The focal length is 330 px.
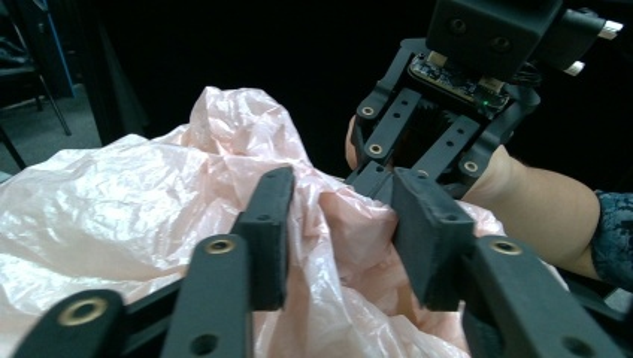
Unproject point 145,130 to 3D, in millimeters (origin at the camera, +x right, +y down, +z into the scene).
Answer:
(-869, -249, 1643)

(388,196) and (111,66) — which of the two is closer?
(388,196)

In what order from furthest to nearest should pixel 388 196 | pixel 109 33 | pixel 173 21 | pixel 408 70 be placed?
pixel 109 33 → pixel 173 21 → pixel 408 70 → pixel 388 196

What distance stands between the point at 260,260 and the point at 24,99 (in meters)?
2.762

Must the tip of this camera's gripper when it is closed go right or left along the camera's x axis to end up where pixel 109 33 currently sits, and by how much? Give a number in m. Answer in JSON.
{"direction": "left", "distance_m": 0.893}

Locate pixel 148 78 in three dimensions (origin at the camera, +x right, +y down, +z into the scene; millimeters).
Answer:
(-751, -453, 1443)

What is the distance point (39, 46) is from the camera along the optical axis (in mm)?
1878

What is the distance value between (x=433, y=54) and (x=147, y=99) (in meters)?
1.629

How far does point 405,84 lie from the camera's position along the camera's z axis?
0.545 feet

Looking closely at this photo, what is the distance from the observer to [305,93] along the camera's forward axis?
1225 millimetres

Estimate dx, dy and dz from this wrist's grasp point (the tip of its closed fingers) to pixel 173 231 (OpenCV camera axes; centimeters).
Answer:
(-6.1, 1.2, 0.4)

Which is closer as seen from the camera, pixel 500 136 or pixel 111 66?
pixel 500 136

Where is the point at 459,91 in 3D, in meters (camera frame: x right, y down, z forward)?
(0.068, -0.042, 0.155)

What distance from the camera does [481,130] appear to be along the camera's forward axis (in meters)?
0.154

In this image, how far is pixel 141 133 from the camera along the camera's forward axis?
1.627 metres

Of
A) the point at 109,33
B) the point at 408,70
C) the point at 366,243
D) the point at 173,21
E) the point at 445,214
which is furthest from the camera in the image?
the point at 109,33

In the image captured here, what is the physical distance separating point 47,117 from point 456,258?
266.3 cm

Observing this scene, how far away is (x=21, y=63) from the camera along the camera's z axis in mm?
1696

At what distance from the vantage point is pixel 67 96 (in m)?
2.086

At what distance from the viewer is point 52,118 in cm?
204.0

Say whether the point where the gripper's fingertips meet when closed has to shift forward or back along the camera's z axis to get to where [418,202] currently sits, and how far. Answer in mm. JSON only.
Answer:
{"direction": "back", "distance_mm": 31}

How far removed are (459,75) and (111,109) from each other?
170.5cm

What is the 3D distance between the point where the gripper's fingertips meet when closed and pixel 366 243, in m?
0.021

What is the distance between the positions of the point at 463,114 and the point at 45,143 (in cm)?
230.0

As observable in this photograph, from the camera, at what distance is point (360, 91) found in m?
1.139

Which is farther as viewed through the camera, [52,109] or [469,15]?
[52,109]
